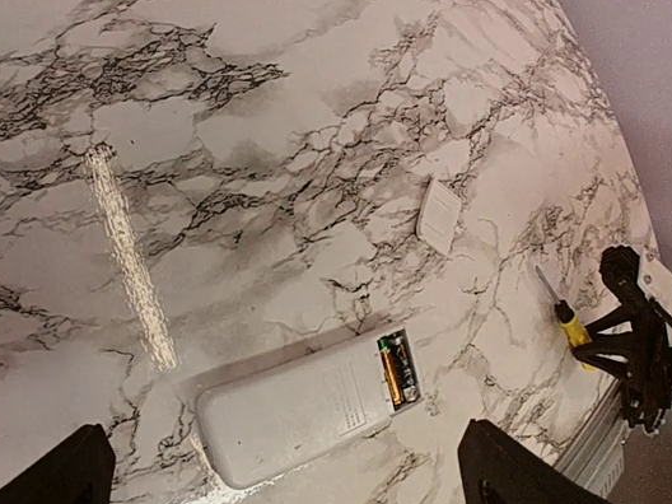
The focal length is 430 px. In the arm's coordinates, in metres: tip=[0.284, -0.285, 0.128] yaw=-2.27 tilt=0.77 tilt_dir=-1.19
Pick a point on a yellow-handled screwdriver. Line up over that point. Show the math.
Yellow-handled screwdriver: at (577, 335)
Spot straight below the gripper: (187, 392)
Offset right in the picture ≈ 0.341 m
Offset up in the picture ≈ 0.009 m
Picture right, in the arm's axes = (cos(yaw), sin(yaw)) = (cos(-2.27), sin(-2.27)) = (-0.644, -0.765)
Picture up, in the arm's axes = (-sin(yaw), cos(yaw)) = (0.765, -0.644)
Move = offset right × picture right + offset up × picture up = 0.341 × (-0.644, -0.765) + 0.009 × (0.765, -0.644) = (-0.213, -0.267) m
New position = tip + move = (0.284, -0.285) + (-0.213, -0.267) = (0.071, -0.552) m
Length of the move = √((-0.213)² + (-0.267)²) = 0.342 m
Lined up to begin with (within 0.02 m)? 0.342 ≥ 0.02, so no
